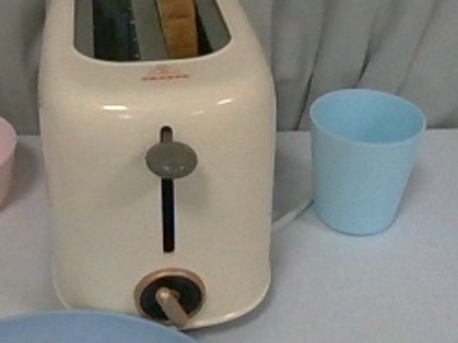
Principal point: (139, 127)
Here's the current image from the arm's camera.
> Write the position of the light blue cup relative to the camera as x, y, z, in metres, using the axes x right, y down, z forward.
(0.147, 0.034, 0.485)
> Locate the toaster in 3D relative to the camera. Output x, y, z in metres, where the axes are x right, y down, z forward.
(0.009, 0.008, 0.352)
